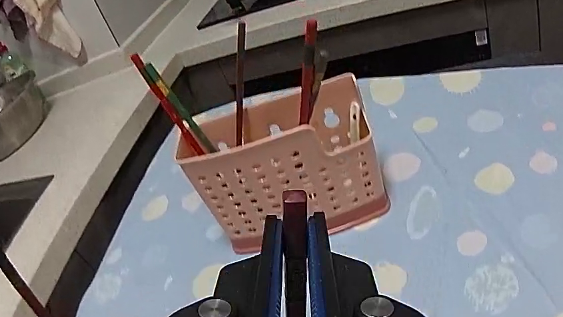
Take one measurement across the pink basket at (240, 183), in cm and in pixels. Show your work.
True size ≈ 17.9 cm
Edge pixels: (202, 198), (373, 142)
Size in pixels = sqrt((373 - 202)^2 + (198 - 142)^2) = 180 px
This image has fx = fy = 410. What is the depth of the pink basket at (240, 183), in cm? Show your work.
Distance = focal length * true size / size in pixels = 410 * 17.9 / 180 = 40.8 cm
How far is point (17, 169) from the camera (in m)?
0.728
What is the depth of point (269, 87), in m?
0.945
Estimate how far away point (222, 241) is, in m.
0.481
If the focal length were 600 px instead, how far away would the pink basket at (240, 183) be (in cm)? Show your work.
Distance = focal length * true size / size in pixels = 600 * 17.9 / 180 = 59.7 cm
